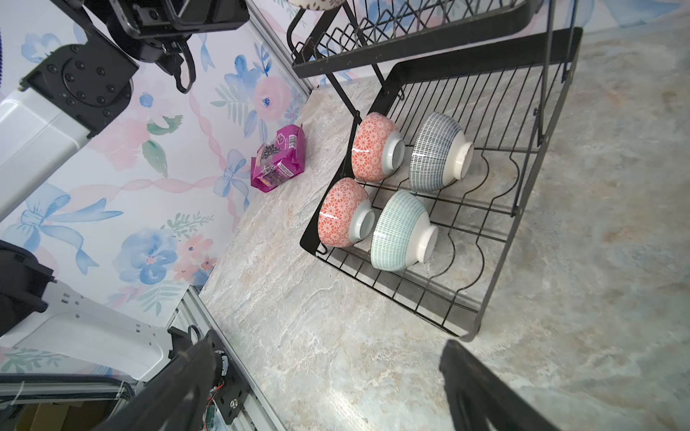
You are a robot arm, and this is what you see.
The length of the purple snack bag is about 6.8 in.
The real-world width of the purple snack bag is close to 4.4 in.
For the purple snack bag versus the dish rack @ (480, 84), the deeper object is the purple snack bag.
